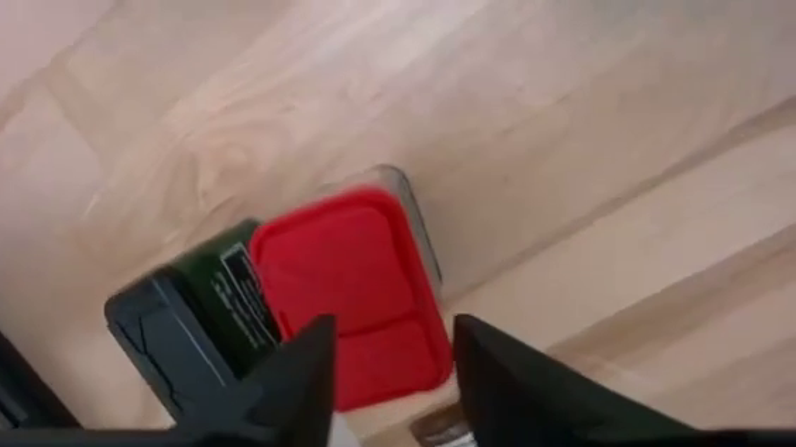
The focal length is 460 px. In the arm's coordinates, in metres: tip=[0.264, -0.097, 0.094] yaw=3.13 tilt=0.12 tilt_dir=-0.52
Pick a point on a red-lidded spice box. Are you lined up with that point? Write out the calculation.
Red-lidded spice box: at (352, 294)
Spot straight below the gripper: (392, 303)
Offset right in the picture ≈ -0.011 m
Offset up in the picture ≈ 0.003 m
Picture right, in the arm's axes = (cos(yaw), sin(yaw)) = (cos(3.13), sin(3.13)) = (-1.000, 0.012)
Picture up, in the arm's axes = (-sin(yaw), cos(yaw)) = (-0.012, -1.000)
Move = offset right × picture right + offset up × picture up = -0.011 × (-1.000, 0.012) + 0.003 × (-0.012, -1.000) = (0.011, -0.003) m
Target = tip + move = (0.264, -0.097) + (0.011, -0.003) = (0.275, -0.100) m
Length of the move = √(0.011² + (-0.003)²) = 0.011 m
Lined up (within 0.02 m)? 0.011 < 0.02, so yes
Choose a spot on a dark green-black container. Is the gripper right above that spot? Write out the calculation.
Dark green-black container: at (182, 327)
Spot straight below the gripper: (392, 303)
Offset right in the picture ≈ -0.065 m
Offset up in the picture ≈ -0.013 m
Picture right, in the arm's axes = (cos(yaw), sin(yaw)) = (cos(3.13), sin(3.13)) = (-1.000, 0.012)
Picture up, in the arm's axes = (-sin(yaw), cos(yaw)) = (-0.012, -1.000)
Move = offset right × picture right + offset up × picture up = -0.065 × (-1.000, 0.012) + (-0.013) × (-0.012, -1.000) = (0.065, 0.012) m
Target = tip + move = (0.264, -0.097) + (0.065, 0.012) = (0.329, -0.085) m
Length of the move = √(0.065² + 0.012²) = 0.066 m
Lined up (within 0.02 m)? 0.066 ≥ 0.02, so no
